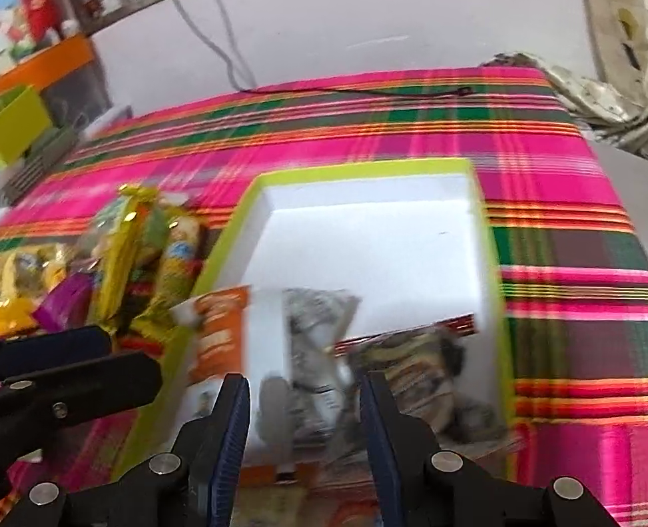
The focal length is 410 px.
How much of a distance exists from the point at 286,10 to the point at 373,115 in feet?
1.30

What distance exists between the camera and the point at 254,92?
57.9 centimetres

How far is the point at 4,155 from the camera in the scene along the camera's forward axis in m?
0.54

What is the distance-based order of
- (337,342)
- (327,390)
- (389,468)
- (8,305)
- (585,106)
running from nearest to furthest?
(389,468), (327,390), (337,342), (8,305), (585,106)

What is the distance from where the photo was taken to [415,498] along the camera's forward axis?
7.1 centimetres

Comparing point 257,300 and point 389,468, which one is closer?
point 389,468

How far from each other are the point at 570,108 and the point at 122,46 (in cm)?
92.0

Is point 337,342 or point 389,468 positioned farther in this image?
point 337,342

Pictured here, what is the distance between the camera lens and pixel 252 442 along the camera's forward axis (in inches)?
5.69

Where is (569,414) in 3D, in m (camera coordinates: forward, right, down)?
(0.153, 0.112, 0.067)

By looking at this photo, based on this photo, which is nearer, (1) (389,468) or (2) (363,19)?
(1) (389,468)

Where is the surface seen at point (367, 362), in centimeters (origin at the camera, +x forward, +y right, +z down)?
(16.4, 1.8, 4.0)

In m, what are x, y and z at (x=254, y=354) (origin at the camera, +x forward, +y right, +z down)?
(0.149, -0.026, 0.034)

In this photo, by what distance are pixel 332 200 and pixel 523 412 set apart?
0.19m

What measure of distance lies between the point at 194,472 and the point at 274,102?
0.53 meters

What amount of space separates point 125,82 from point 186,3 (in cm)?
26.2

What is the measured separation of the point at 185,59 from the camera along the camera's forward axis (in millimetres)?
756

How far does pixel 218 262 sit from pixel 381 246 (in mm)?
102

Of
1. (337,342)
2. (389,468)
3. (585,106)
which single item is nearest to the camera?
(389,468)

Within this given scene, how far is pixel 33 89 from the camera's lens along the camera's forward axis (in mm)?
580

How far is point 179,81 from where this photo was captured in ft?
2.61

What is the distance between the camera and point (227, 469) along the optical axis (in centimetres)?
8.0

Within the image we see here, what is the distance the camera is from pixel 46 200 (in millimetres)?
494
